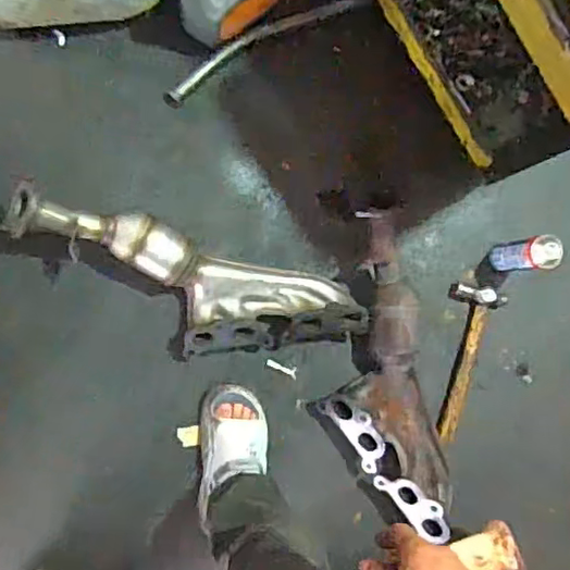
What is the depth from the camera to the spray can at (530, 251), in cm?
130.1
